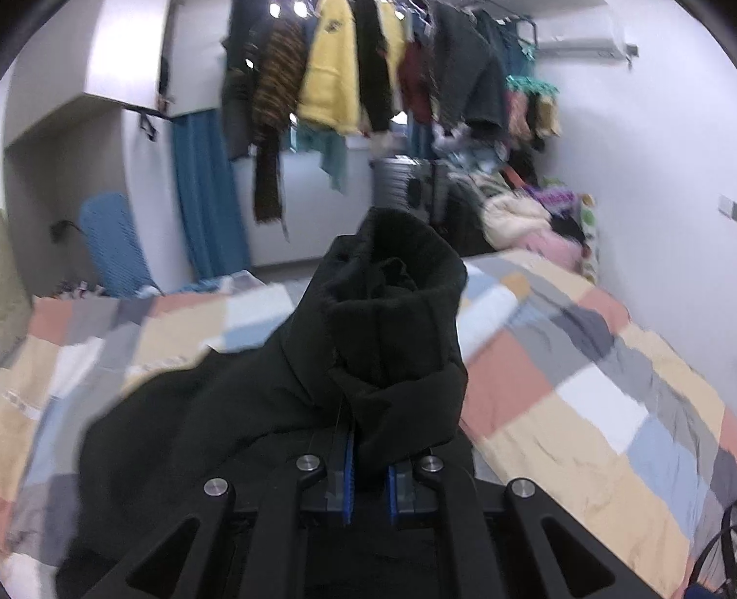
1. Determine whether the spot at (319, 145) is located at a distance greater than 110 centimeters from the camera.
Yes.
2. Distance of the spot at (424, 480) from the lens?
The depth is 7.1 centimeters.
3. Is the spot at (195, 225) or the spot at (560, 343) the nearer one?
The closer one is the spot at (560, 343).
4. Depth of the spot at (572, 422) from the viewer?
Somewhere near 37.7 centimeters.
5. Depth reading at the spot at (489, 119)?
I'd estimate 115.9 centimeters.
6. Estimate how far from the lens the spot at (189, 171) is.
Roughly 152.7 centimeters.
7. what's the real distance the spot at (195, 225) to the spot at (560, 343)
Somewhere around 202.9 centimeters.
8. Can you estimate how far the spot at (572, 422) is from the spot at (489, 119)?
roughly 134.5 centimeters
